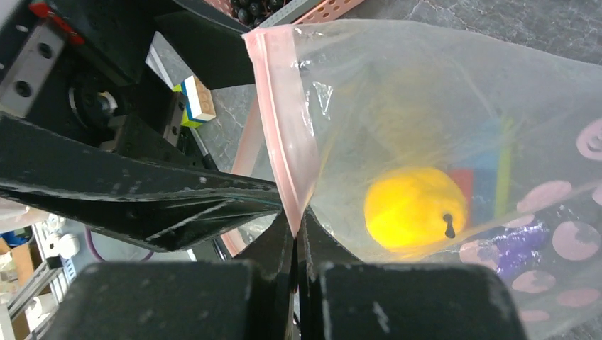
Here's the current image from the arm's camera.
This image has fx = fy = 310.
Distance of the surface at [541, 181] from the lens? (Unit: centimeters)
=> 27.6
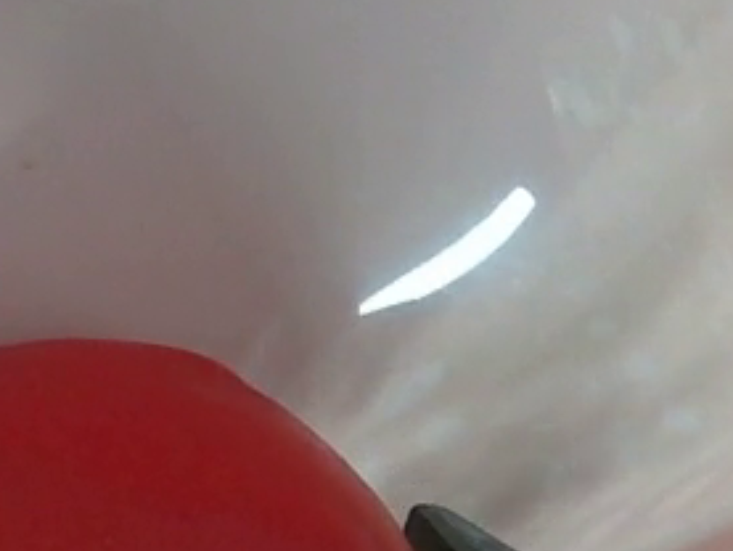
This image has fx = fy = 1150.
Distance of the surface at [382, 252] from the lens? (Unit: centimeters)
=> 15.2
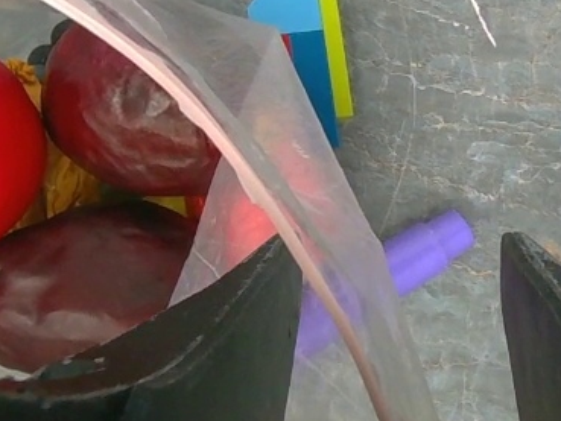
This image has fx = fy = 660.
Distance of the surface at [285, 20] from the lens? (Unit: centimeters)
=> 35.1
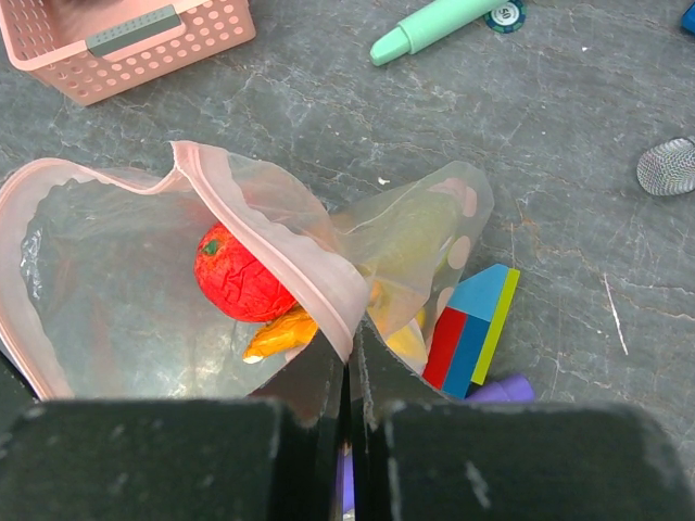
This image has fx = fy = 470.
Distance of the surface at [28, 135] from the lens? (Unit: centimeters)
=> 47.4
